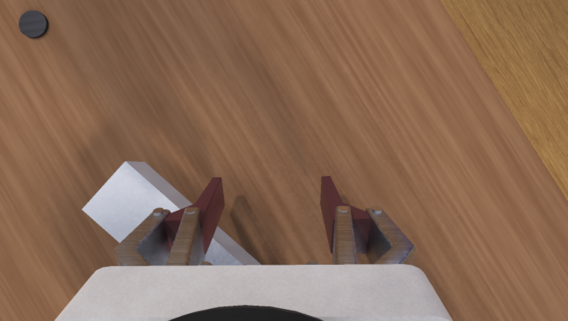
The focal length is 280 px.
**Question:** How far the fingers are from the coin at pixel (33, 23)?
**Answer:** 19.1 centimeters

